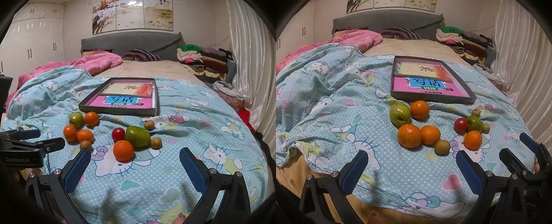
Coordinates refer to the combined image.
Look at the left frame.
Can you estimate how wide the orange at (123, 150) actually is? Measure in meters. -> 0.037 metres
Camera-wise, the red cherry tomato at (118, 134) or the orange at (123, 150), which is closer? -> The orange
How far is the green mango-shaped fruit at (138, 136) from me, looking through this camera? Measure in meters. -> 0.200 metres
